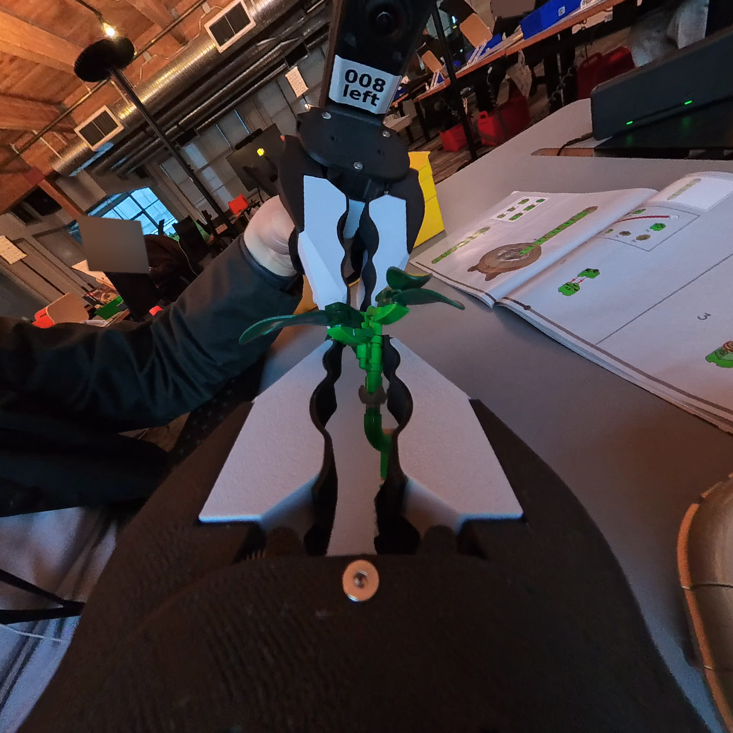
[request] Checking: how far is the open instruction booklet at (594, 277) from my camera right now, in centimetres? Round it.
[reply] I'd say 22 cm.
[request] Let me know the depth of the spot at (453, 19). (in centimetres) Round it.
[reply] Approximately 325 cm.
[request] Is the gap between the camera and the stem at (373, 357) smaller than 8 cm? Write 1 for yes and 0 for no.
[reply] 0
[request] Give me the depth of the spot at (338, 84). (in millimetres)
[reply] 185 mm from the camera.
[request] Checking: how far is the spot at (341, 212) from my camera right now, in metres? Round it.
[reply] It's roughly 0.18 m from the lens.
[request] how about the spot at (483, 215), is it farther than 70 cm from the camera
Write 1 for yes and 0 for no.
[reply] 0
